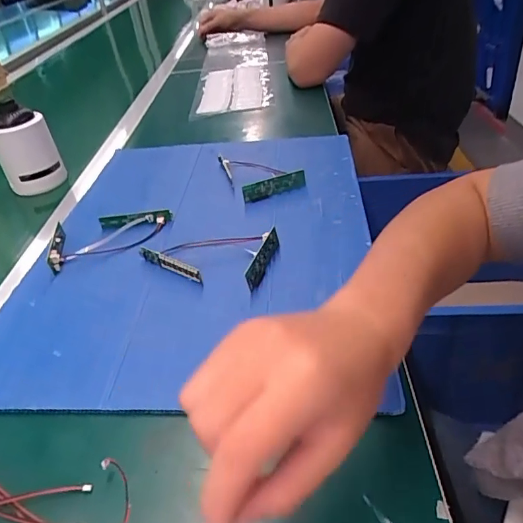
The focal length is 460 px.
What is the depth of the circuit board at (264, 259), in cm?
45.4
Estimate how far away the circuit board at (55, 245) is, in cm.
50.3
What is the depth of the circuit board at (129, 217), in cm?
53.7
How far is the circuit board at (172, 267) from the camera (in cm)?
46.2
